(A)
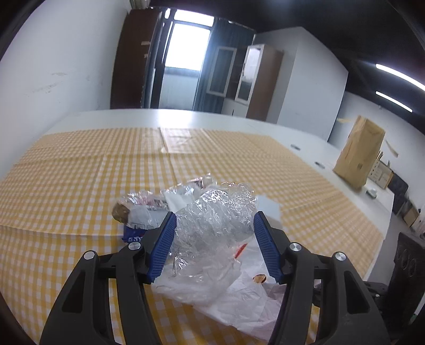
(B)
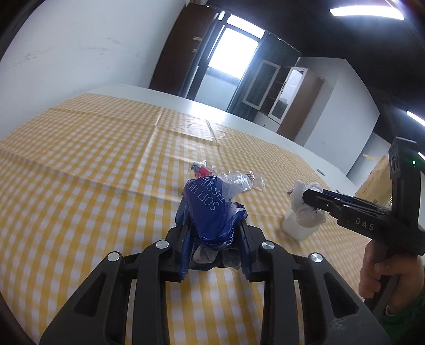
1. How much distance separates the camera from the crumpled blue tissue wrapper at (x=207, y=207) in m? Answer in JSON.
{"value_m": 0.10}
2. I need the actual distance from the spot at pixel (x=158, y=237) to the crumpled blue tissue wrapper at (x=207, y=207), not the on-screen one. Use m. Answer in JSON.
{"value_m": 0.12}
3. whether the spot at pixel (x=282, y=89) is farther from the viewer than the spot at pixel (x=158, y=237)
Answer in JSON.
{"value": true}
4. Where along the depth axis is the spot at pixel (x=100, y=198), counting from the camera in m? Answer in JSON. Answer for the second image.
{"value_m": 0.18}
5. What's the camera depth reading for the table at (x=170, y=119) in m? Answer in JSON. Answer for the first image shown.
{"value_m": 0.77}
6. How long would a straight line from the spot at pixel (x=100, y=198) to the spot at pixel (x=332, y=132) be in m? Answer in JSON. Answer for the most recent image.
{"value_m": 3.06}
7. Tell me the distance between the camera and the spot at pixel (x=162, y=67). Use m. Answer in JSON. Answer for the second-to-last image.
{"value_m": 2.57}
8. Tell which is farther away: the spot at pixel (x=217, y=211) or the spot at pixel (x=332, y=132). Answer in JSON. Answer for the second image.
{"value": "spot at pixel (x=332, y=132)"}
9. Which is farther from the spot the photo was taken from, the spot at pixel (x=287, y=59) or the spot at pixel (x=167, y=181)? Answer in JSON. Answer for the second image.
{"value": "spot at pixel (x=287, y=59)"}
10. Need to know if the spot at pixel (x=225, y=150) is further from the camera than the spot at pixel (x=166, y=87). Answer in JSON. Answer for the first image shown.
{"value": false}
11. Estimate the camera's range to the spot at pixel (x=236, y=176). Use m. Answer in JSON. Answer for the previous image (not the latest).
{"value_m": 0.44}
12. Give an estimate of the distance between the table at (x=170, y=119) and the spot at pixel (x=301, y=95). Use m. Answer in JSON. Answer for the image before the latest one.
{"value_m": 2.41}
